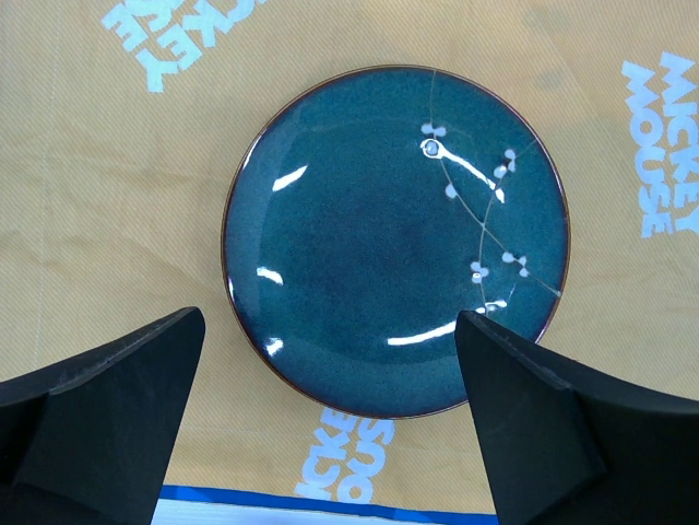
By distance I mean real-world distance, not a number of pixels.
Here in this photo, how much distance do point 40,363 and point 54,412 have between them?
244mm

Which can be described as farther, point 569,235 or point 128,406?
point 569,235

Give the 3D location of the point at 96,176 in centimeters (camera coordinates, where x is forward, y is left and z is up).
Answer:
(25.9, 15.2, 5.7)

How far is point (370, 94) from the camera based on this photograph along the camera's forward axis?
249 mm

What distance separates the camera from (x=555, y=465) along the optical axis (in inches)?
3.14

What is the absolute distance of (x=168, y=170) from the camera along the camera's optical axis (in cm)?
26.3

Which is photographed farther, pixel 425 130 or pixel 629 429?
pixel 425 130

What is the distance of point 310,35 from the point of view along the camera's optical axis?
0.262 m

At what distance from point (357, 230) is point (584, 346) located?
0.605ft

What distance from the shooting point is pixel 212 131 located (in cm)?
26.2

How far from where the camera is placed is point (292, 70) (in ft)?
0.862

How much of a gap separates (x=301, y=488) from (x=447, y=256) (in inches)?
7.43

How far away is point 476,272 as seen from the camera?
281 millimetres

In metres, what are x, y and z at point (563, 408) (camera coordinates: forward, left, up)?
(0.077, -0.040, -0.025)

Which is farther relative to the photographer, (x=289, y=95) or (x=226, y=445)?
(x=226, y=445)

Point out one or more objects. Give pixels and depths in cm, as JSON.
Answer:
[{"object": "dark blue plate", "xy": [394, 230], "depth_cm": 27.5}]

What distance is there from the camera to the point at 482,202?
0.274m

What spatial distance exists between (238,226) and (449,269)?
0.449ft
